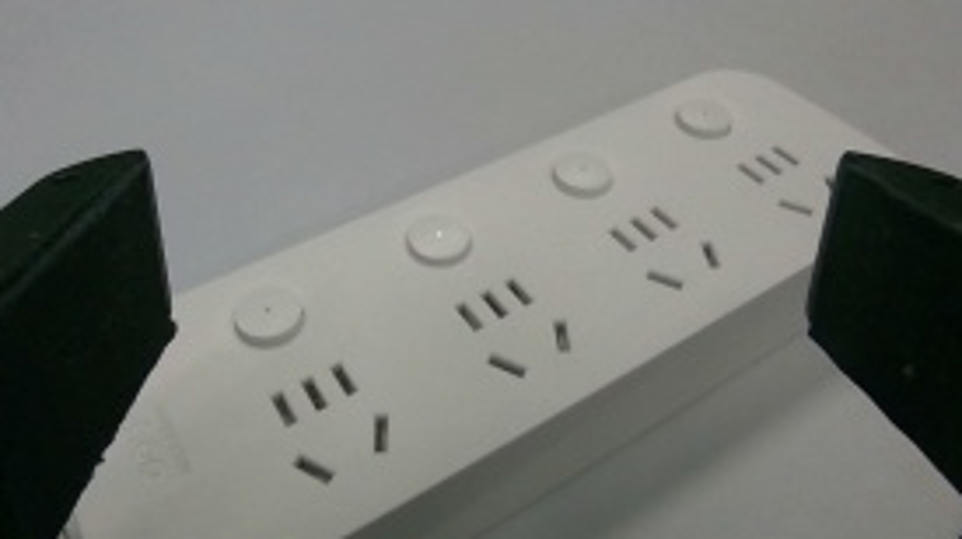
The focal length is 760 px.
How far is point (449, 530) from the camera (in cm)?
14.7
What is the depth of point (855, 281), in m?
0.089
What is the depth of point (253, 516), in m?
0.130
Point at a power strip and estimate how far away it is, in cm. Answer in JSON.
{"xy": [404, 372], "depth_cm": 15.1}
